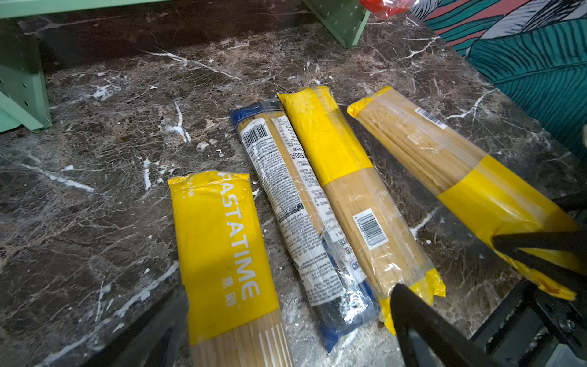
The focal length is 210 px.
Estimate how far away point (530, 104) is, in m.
0.469
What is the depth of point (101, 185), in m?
0.234
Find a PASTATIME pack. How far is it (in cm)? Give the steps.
Position in the image: (222, 248)
Opposite edges: (181, 278), (269, 266)
Span in the image = √((269 - 181)² + (278 - 266)²) = 89 px
Physical span ≈ 8.2 cm
Depth = focal length × physical span / span in the image = 210 × 8.2 / 89 = 19.3 cm
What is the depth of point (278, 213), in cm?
23.2
